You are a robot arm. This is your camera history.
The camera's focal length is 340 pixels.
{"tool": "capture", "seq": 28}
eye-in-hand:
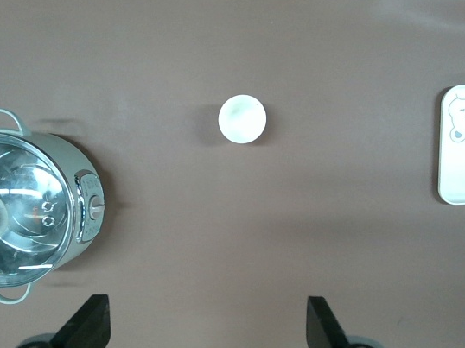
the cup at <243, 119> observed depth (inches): 22.7
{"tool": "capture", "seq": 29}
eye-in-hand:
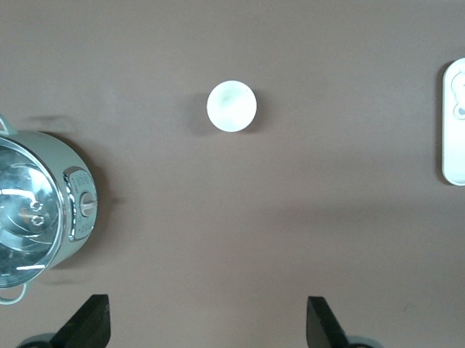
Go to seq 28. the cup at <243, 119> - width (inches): 3.2
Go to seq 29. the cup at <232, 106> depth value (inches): 21.9
